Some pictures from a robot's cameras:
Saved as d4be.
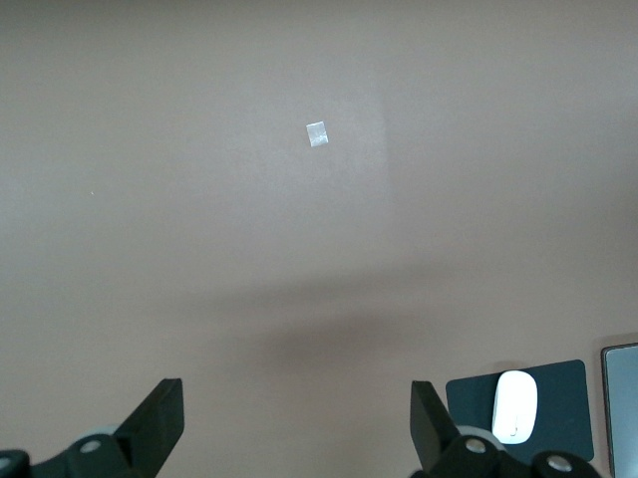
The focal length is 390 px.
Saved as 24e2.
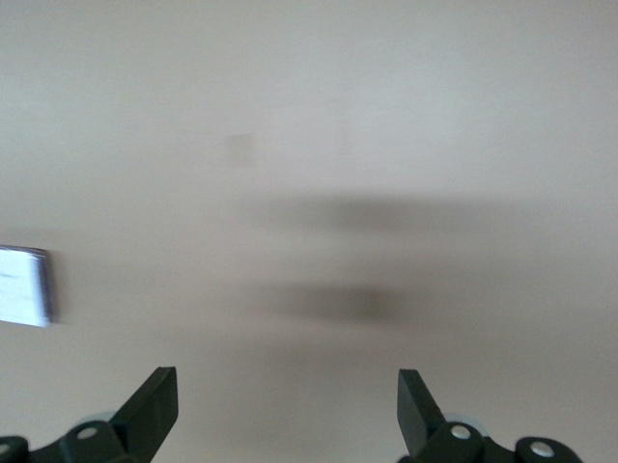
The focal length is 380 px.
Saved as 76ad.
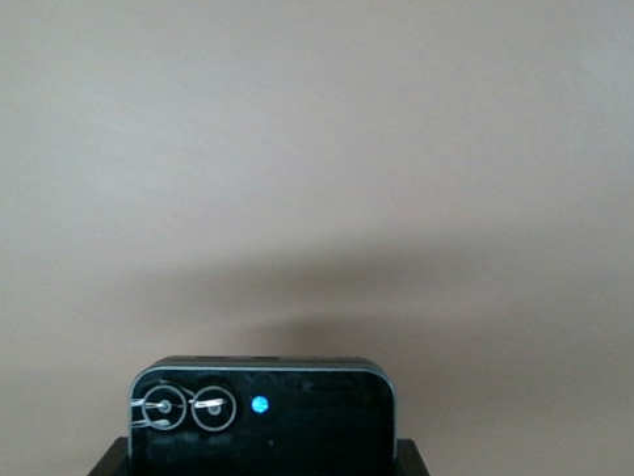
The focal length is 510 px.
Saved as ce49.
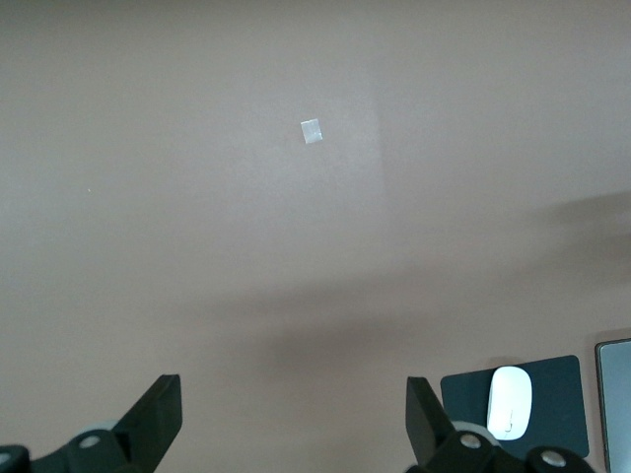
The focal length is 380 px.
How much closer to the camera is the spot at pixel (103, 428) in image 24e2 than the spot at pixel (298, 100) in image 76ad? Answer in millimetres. 165 millimetres
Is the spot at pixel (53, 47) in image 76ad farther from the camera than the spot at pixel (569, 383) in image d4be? no
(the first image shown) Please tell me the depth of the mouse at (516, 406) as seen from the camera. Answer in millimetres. 551 millimetres
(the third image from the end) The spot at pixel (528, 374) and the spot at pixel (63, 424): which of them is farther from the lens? the spot at pixel (63, 424)
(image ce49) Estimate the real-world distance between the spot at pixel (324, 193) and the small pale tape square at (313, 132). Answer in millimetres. 85 millimetres
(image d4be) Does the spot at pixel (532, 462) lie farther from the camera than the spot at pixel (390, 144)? no
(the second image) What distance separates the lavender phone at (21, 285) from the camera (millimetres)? 409 millimetres
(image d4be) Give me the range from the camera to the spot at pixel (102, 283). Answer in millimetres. 548 millimetres
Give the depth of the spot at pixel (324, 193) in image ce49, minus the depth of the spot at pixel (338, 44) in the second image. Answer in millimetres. 228 millimetres
